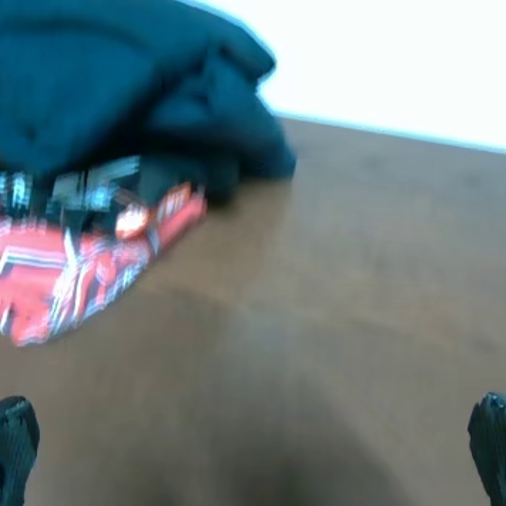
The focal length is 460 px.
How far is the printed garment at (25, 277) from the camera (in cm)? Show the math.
Physical span ≈ 8.4 cm
Endpoints: (24, 344), (26, 221)
Apparent span = √((26 - 24)² + (344 - 221)²) = 123 px
Depth = focal length · physical span / apparent span = 460 · 8.4 / 123 = 31.4 cm
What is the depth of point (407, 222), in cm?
43.5
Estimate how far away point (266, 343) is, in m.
0.31
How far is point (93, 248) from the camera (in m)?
0.32
